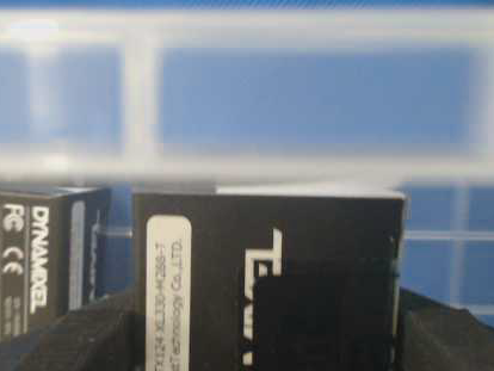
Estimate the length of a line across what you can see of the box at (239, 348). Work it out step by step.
Actual size ≈ 4.5 cm
Edge pixels: (139, 348), (394, 348)
Size in the image = 394 - 139 = 255 px
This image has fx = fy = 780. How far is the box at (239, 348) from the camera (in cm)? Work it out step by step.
Depth = focal length * actual size / size in the image = 780 * 4.5 / 255 = 13.8 cm
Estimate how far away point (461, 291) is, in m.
0.242
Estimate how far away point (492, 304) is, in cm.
24.2
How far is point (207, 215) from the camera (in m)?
0.131
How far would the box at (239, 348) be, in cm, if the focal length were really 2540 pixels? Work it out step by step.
Depth = focal length * actual size / size in the image = 2540 * 4.5 / 255 = 44.8 cm
